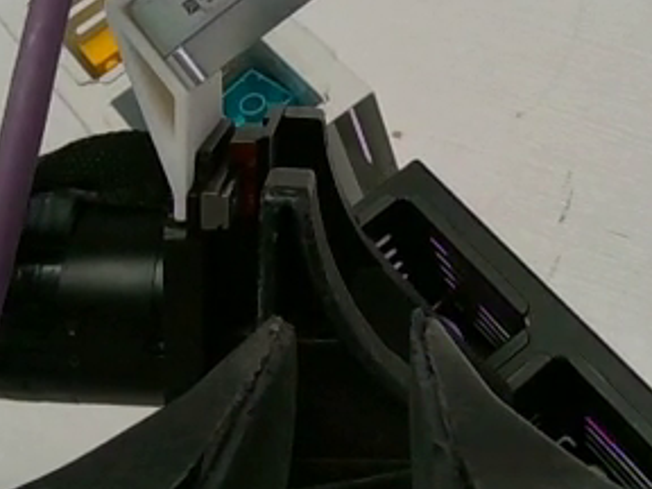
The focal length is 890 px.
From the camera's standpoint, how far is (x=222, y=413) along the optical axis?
0.333ft

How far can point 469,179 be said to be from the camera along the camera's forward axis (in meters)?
0.505

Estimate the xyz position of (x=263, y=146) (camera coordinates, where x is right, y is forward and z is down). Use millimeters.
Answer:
(-16, 239, -26)

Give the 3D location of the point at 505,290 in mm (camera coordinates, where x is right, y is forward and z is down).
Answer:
(67, 327, 17)

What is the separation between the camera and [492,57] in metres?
0.541

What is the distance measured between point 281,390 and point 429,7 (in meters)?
0.477

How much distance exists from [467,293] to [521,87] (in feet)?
0.691

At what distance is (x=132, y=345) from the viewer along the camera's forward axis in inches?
8.84

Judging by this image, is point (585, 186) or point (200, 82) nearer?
point (200, 82)

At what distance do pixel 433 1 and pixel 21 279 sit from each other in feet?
1.353

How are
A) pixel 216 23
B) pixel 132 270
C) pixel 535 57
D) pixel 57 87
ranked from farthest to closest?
pixel 535 57
pixel 57 87
pixel 132 270
pixel 216 23

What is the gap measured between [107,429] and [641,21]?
392 mm

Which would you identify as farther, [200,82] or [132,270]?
[132,270]

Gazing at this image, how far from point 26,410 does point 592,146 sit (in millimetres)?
352

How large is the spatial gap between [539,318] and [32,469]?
1.007ft

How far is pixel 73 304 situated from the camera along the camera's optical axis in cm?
22.4

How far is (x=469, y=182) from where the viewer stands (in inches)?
19.86

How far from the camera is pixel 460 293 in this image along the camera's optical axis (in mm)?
368

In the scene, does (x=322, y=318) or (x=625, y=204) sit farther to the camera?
(x=625, y=204)

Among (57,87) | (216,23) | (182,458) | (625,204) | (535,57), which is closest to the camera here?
(182,458)

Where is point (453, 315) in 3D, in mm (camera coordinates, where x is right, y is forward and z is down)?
(57, 389, 31)

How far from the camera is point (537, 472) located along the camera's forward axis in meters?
0.083

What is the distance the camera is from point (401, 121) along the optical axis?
53.6 centimetres
